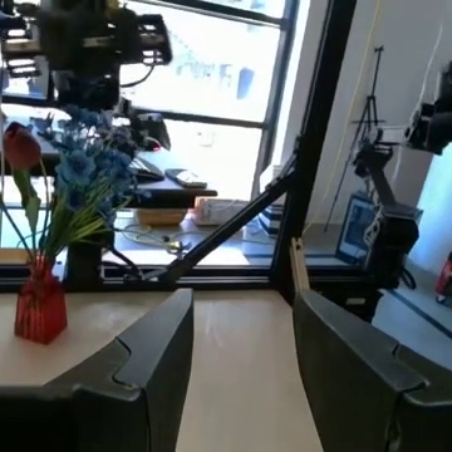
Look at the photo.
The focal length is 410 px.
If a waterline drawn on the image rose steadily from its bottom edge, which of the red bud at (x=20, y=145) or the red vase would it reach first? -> The red vase.
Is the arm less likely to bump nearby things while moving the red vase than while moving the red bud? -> No.
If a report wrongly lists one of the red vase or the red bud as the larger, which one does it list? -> The red bud.
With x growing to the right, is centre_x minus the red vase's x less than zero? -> No.
